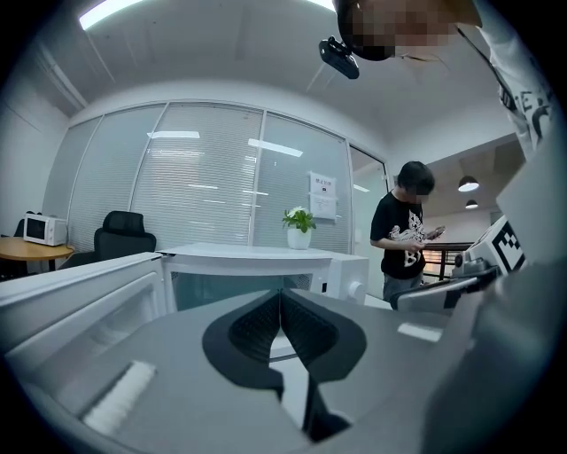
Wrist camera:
Measured from the camera, the closer of the point at x=359, y=205 and the point at x=187, y=236 is the point at x=187, y=236.
Comparing the point at x=308, y=124 and the point at x=226, y=160, the smaller distance from the camera belongs to the point at x=226, y=160.
The distance from the camera to the point at x=282, y=145 is 1263 mm.
The direct distance between the point at x=187, y=236 and the point at x=216, y=236 works out to 236 mm.
Measured from the camera, the point at x=229, y=190 is 1061 mm away.
The distance of the point at x=282, y=145 from the point at x=308, y=124 is about 547 mm.
The range from the camera to the point at x=216, y=236 is 999 mm.
The distance of the point at x=229, y=190 from the point at x=226, y=160 is about 287 mm.
